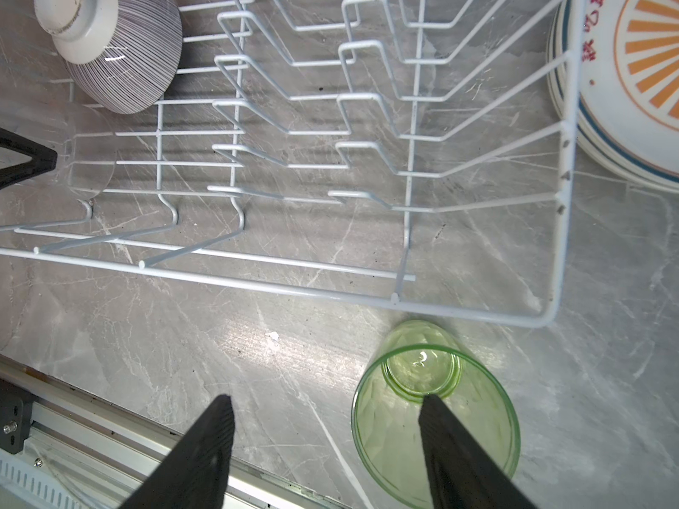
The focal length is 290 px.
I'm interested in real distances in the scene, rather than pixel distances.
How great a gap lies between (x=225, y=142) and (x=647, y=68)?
1.015ft

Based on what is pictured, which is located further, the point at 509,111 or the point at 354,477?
the point at 354,477

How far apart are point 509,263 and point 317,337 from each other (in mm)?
167

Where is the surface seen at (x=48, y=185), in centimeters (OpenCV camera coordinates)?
(-33.5, -7.5, 31.7)

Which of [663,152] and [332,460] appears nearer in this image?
[663,152]

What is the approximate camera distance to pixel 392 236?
240 mm

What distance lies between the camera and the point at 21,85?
31.9 centimetres

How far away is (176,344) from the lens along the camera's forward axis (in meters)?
0.290

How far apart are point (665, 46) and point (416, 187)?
0.159m

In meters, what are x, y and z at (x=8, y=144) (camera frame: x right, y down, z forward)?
(-0.224, -0.070, 0.184)

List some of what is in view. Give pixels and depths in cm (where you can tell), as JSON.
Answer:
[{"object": "green tumbler", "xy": [392, 424]}, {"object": "striped bowl", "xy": [119, 57], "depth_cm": 21.5}]

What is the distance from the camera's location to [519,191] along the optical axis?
0.720 ft

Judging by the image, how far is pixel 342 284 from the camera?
0.825ft

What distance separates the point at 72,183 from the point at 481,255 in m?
0.425

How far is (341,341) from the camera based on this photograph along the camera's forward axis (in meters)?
0.254

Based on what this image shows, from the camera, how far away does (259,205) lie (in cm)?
26.4

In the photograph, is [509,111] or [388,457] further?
[509,111]

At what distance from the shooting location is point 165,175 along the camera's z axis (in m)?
0.283
